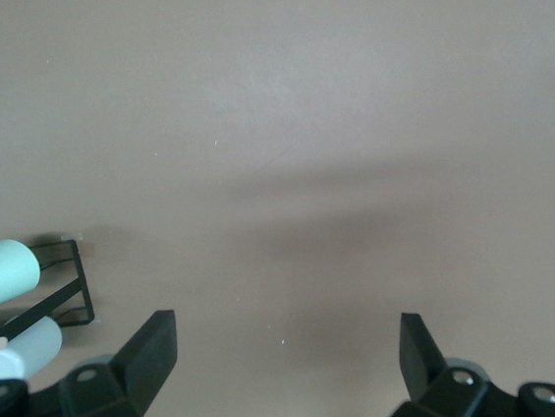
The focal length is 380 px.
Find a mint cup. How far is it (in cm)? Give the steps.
Location: (16, 269)
Edge pixels: (20, 242), (20, 295)
Apparent size = 295 − 242 = 53 px
Physical size ≈ 6.5 cm
Depth = focal length × physical size / apparent size = 380 × 6.5 / 53 = 46.6 cm
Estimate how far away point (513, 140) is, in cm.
56.0
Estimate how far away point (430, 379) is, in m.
0.113
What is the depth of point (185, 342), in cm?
59.2
